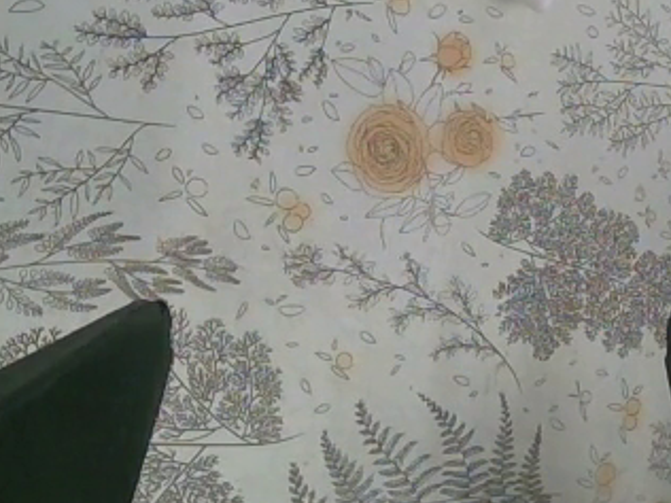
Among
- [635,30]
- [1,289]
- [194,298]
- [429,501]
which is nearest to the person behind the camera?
[1,289]

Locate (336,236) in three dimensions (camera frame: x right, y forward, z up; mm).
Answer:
(1, 351, 6)

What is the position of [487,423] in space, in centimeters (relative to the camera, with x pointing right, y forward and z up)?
(7.0, 37.9, -7.9)

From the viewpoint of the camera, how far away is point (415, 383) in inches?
14.38

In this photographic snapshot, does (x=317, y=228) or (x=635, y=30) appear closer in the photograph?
(x=317, y=228)

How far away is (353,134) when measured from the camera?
0.352 meters

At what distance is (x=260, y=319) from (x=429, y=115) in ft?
0.383

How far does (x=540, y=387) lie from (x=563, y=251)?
0.066m

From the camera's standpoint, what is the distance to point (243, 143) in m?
0.335

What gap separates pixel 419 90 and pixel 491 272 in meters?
0.090

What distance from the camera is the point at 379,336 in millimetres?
359

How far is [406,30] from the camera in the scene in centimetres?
36.1

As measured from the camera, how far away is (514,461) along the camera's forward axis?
1.265 feet

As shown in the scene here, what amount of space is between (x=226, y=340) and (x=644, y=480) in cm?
23.3

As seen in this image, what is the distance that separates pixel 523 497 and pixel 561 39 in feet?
0.728

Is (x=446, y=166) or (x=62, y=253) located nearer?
(x=62, y=253)

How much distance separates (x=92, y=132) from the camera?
31.4 cm

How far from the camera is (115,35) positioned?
31.6 centimetres

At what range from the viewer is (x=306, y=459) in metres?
0.347

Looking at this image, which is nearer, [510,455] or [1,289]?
[1,289]

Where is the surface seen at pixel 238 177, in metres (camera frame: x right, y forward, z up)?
(-0.038, 0.334, 0.030)

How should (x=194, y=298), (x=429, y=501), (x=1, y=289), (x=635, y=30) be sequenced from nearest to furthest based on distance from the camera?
(x=1, y=289) < (x=194, y=298) < (x=429, y=501) < (x=635, y=30)

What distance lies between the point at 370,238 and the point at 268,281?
48mm
